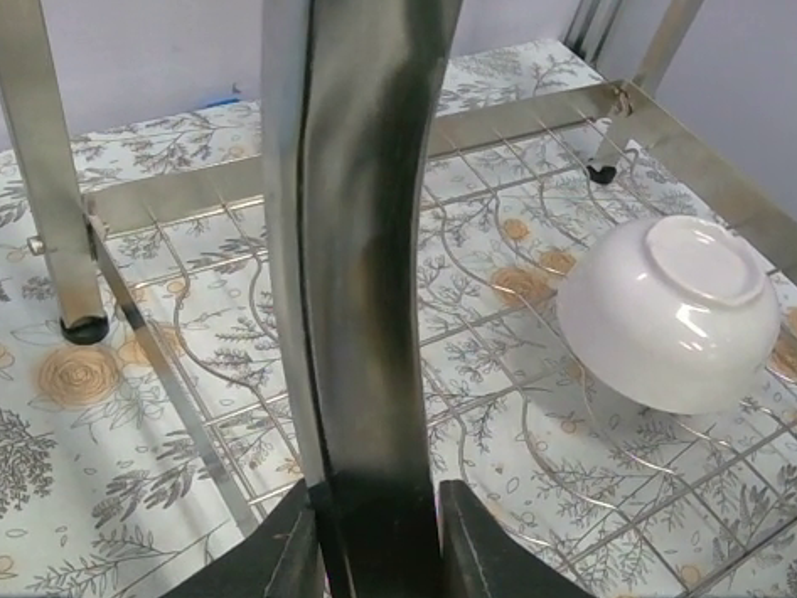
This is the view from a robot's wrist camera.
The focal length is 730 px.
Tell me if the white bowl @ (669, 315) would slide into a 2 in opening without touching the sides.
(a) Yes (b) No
(b) No
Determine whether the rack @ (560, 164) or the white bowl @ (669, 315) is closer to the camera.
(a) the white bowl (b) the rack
(a) the white bowl
